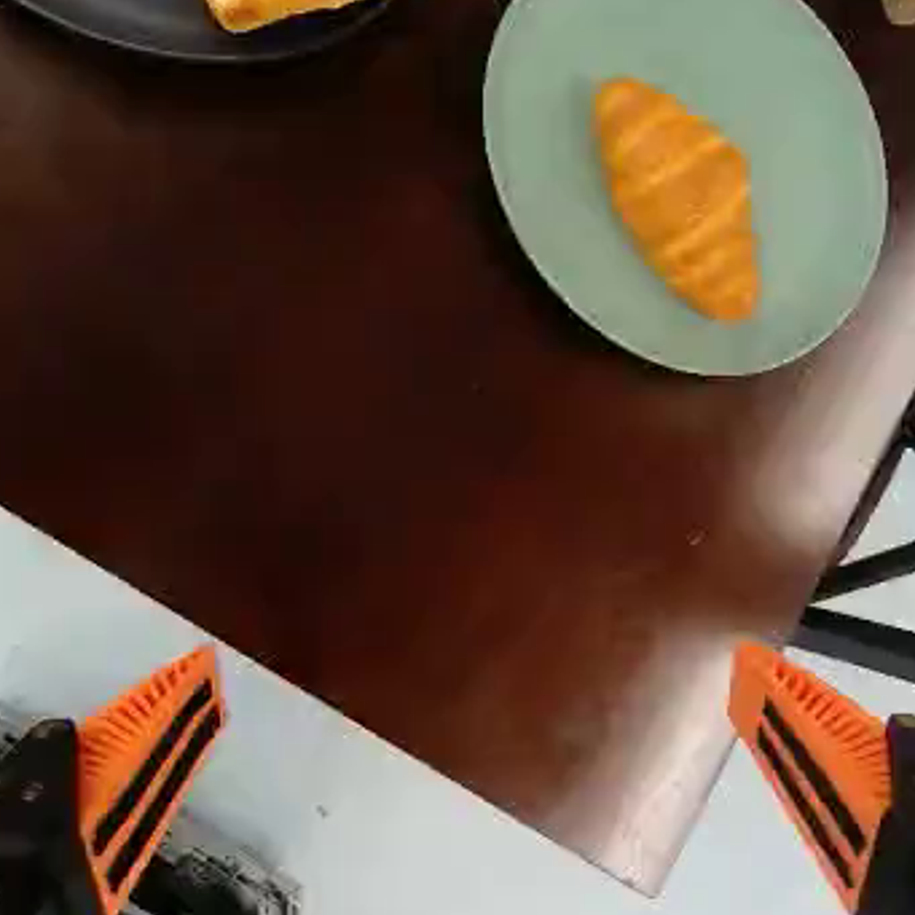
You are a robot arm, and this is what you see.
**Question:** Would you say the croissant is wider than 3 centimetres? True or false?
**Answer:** True.

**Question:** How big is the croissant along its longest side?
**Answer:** I'd put the croissant at 12 centimetres.

